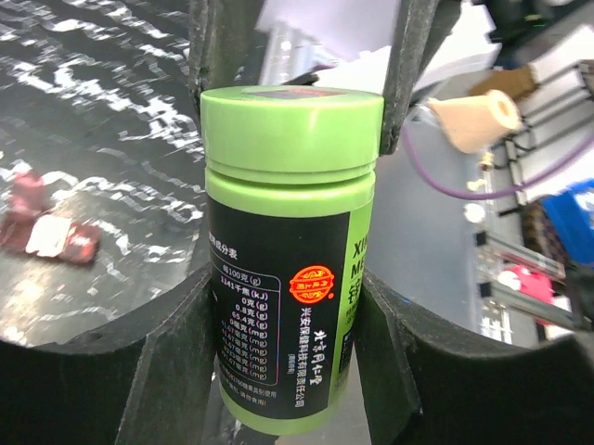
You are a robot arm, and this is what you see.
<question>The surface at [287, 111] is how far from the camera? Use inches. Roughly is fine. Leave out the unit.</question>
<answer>3</answer>
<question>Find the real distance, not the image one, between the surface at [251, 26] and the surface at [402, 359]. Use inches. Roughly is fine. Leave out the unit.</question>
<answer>5</answer>
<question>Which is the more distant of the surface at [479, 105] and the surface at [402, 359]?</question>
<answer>surface at [479, 105]</answer>
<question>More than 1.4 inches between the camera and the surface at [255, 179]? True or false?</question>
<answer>True</answer>
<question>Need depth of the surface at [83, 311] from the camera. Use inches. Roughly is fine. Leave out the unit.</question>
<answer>15</answer>
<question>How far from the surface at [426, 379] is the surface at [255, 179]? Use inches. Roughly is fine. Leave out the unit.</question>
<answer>2</answer>
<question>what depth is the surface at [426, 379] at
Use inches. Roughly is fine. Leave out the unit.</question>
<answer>3</answer>
